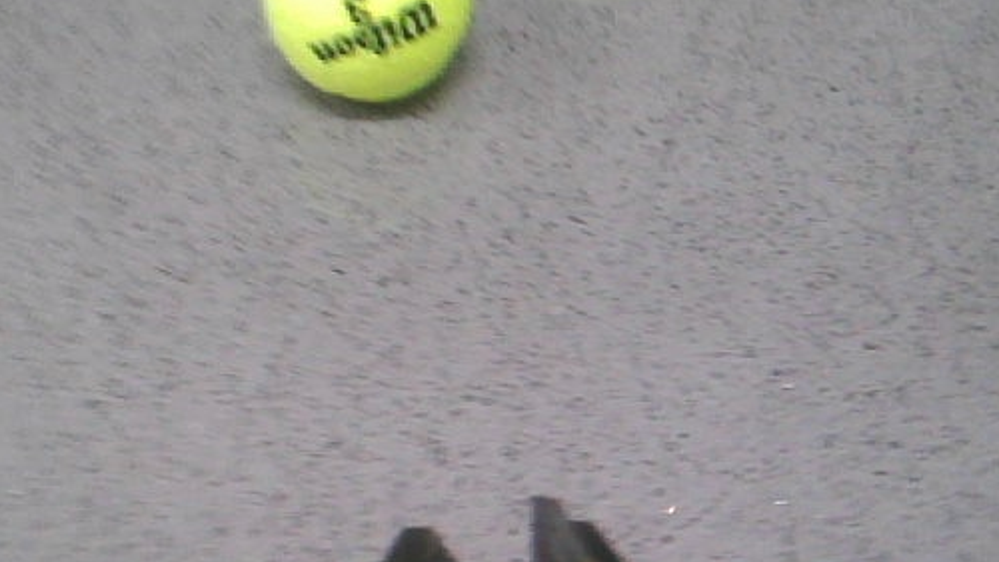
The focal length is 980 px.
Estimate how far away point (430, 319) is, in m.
0.307
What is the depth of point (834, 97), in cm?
37.3
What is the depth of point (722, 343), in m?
0.306
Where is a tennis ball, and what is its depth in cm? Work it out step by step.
Pixel: (368, 9)
Edge pixels: (264, 16), (470, 16)
Apparent size = 470 - 264 = 206 px
Physical size ≈ 6.9 cm
Distance = focal length * physical size / apparent size = 980 * 6.9 / 206 = 32.8 cm
